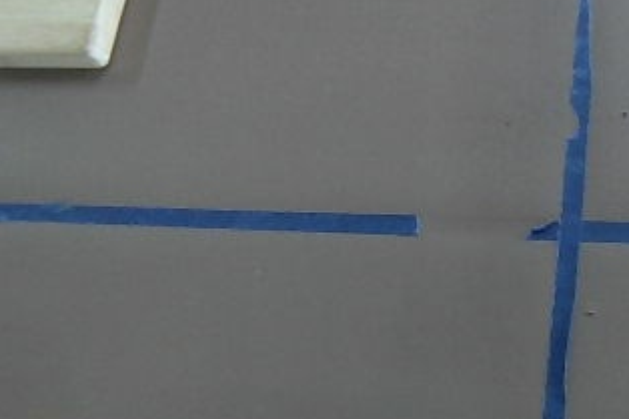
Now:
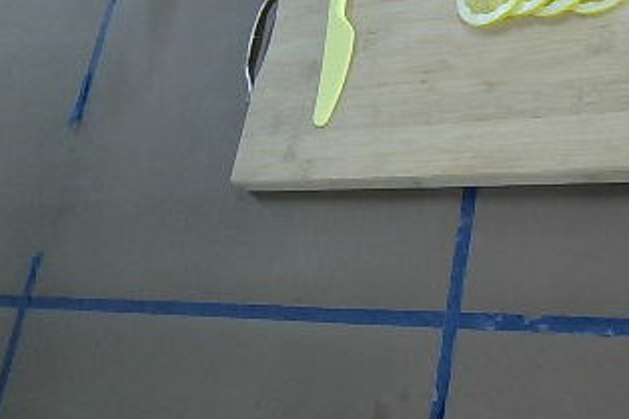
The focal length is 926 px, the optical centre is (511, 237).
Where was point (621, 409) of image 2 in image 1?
[1, 295]
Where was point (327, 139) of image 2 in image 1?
out of view
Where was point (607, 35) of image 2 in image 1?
out of view
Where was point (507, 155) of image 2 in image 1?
out of view
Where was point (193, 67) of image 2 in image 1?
out of view
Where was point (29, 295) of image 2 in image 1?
out of view
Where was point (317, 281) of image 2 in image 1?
out of view
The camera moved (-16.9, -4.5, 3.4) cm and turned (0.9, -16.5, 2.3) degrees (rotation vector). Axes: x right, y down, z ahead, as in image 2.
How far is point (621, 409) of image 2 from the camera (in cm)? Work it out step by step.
Match in image 1: (1, 295)
Lens distortion: small
Without the rotation = (1, 295) rotated by (-0.9, 16.5, -2.3) degrees = (311, 316)
Parallax in x = 311 - 621 = -310 px
Pixels from centre = 311 - 511 = -200 px
Depth = (focal length * move right - pixels from centre * move ahead) / parallax = (926 * (-16.9) - (-200) * 3.4) / (-310) = (-15649.4 - (-680)) / (-310) = -14969.4 / (-310) = 48.3 cm
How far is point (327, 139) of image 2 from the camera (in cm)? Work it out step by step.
Match in image 1: out of view, so can't triangulate
Estimated depth ~ 61.4 cm
